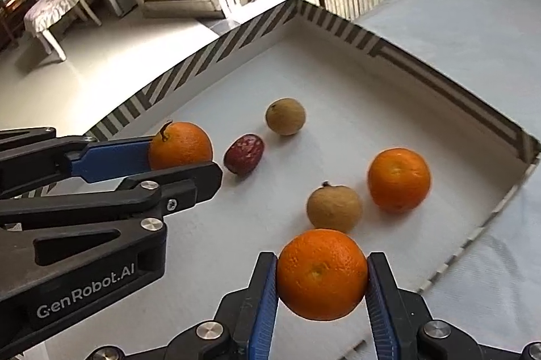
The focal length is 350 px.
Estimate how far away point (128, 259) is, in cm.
8.6
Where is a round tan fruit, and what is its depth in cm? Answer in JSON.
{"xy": [335, 206], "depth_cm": 17.0}
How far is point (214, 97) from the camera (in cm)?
26.0
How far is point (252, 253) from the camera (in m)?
0.19
